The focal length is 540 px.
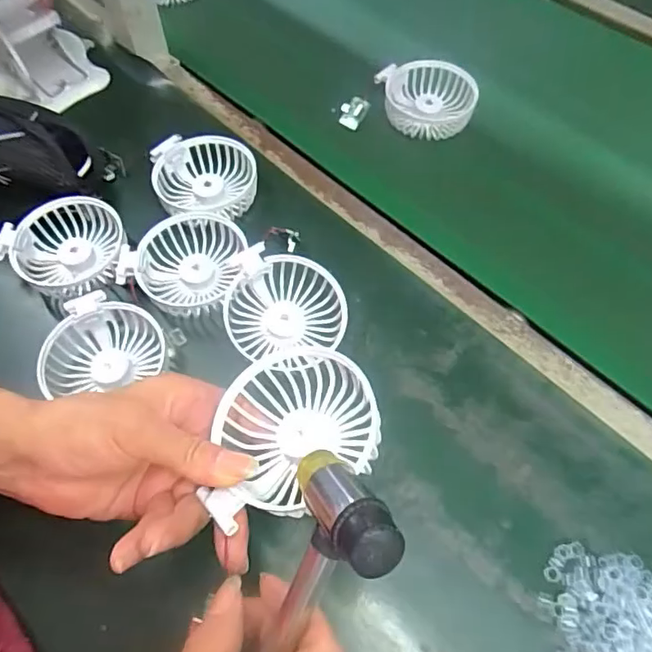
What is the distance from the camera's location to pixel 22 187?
0.439 m

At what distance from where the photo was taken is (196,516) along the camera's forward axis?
27.4 cm

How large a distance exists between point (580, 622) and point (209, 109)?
1.736 ft

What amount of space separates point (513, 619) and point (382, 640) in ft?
0.264

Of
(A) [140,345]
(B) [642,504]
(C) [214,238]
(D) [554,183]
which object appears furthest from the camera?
(D) [554,183]

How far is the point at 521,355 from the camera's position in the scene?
413mm

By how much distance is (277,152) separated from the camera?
1.691 ft

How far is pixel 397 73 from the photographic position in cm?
54.2

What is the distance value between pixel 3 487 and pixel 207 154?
0.328m

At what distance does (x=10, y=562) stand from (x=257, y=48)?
58.4 cm

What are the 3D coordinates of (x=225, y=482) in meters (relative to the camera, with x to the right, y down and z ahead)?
(-0.050, 0.078, 0.265)

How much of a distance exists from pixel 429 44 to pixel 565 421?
1.538ft

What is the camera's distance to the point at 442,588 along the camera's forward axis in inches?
13.30

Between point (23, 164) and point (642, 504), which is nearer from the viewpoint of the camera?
point (642, 504)

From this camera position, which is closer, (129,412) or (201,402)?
(129,412)

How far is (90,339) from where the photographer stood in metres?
0.413

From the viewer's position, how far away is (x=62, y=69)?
0.562 metres

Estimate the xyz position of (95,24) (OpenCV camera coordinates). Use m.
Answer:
(-0.265, -0.347, 0.606)

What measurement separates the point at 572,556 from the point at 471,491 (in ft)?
0.228

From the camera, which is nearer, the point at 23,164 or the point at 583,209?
the point at 23,164

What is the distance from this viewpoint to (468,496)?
364mm

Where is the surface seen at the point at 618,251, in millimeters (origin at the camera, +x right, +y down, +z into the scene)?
(253, -65, 472)

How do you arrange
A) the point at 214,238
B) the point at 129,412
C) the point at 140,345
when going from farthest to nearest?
the point at 214,238 > the point at 140,345 > the point at 129,412
